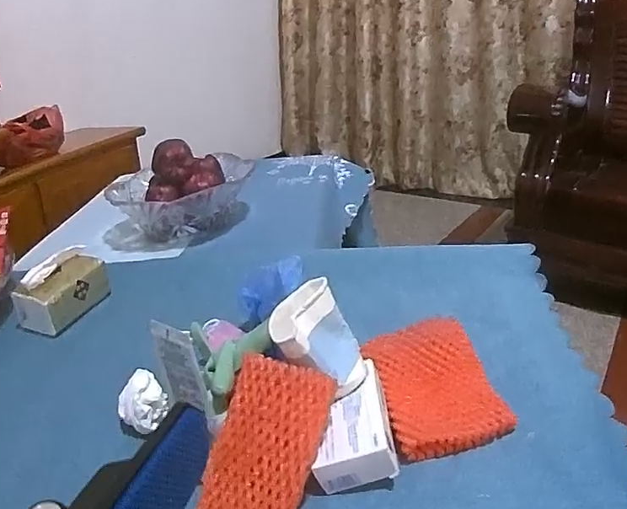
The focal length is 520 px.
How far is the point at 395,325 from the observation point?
499 mm

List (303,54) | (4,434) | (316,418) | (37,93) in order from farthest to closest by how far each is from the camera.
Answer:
(303,54)
(37,93)
(4,434)
(316,418)

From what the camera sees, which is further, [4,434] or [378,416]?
[4,434]

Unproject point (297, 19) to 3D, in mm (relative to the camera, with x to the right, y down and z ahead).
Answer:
(-132, -1247, 2584)

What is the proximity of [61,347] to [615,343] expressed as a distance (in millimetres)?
1256

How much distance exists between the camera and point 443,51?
2197 millimetres

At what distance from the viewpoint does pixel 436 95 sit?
2.296 m

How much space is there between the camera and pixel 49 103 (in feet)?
5.449

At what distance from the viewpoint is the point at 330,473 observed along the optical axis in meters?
0.313

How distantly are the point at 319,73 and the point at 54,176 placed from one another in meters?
1.613

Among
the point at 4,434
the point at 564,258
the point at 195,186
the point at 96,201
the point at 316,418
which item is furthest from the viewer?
the point at 564,258

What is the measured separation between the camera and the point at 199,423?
0.374 ft

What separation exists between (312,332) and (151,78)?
6.550ft

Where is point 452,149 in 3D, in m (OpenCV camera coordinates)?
(0.642, -0.500, 2.349)

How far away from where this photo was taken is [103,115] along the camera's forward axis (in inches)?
74.20

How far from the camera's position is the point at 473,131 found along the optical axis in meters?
2.264

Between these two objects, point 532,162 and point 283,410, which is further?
point 532,162

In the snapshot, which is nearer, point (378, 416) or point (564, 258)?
point (378, 416)

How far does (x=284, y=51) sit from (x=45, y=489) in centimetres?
266.3

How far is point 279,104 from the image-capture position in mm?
2785

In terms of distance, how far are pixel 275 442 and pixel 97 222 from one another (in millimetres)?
775

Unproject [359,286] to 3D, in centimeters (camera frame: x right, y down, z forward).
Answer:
(5.2, 3.6, 58.4)

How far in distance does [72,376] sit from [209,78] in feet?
6.811
